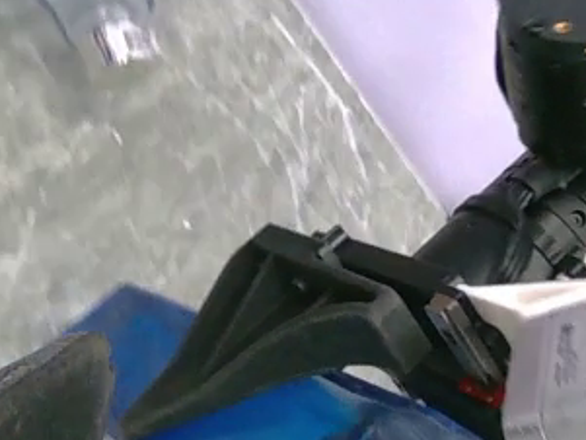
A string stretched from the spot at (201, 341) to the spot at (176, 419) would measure 27 mm.
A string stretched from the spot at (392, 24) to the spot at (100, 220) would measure 366 mm.
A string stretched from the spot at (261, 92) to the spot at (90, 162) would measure 179 mm.
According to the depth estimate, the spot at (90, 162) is 507 mm from the camera.
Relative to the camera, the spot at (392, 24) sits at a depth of 747 mm.
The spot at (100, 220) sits 492 mm from the camera.
